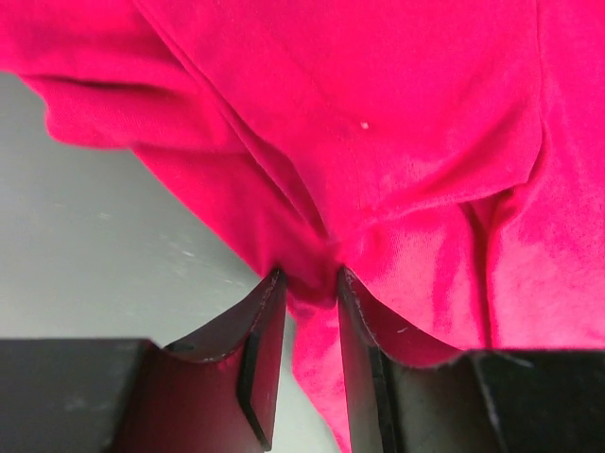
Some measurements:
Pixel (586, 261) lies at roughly 16 cm from the camera.
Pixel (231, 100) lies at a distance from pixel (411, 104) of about 6 cm.
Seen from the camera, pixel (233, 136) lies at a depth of 13 cm.
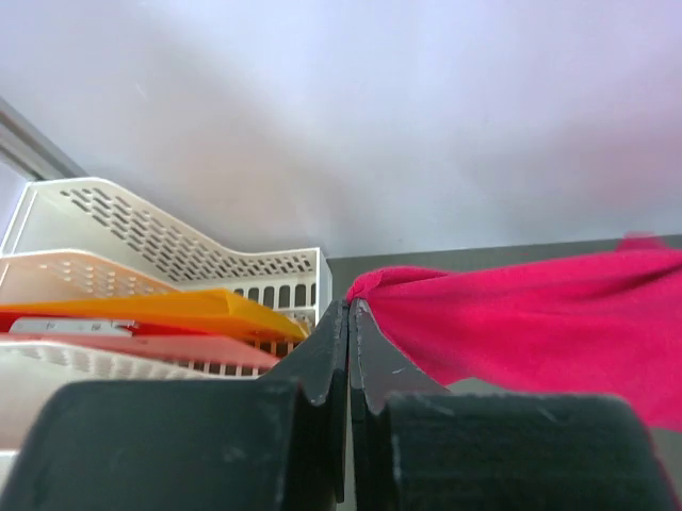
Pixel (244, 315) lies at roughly 29 cm from the camera.
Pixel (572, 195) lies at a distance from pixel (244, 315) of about 41 cm.
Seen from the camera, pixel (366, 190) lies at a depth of 47 cm.
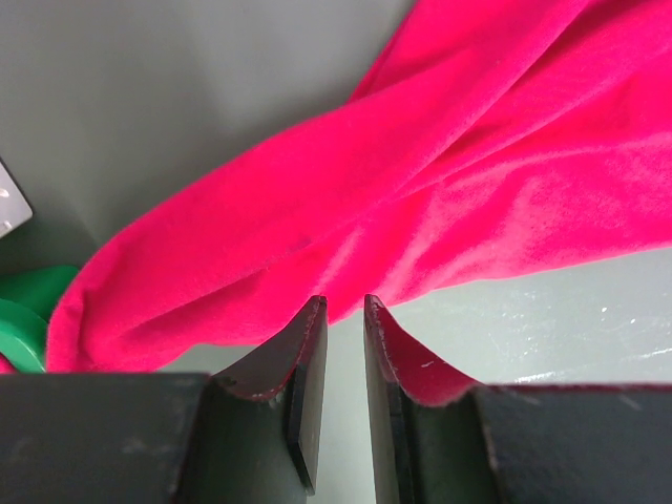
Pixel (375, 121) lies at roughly 15 cm from the camera.
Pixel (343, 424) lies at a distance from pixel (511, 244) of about 15 cm.
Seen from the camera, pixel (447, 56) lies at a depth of 15 cm.
